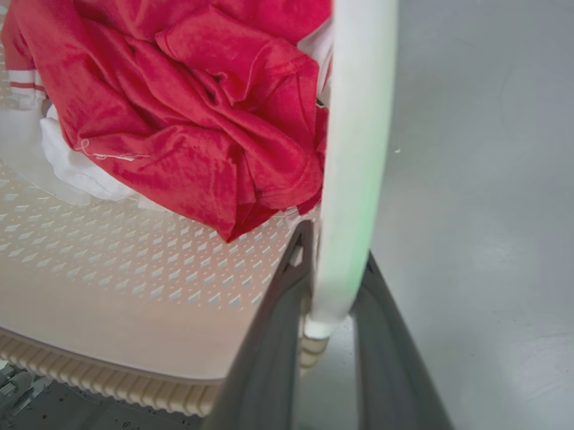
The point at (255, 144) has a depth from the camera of 19.2 cm.
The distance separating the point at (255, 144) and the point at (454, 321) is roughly 24.7 cm.
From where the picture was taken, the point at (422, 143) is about 21.7 cm away.
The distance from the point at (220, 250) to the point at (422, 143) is 16.9 cm.
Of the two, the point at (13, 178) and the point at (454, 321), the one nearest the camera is the point at (13, 178).
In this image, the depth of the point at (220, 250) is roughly 20.9 cm.
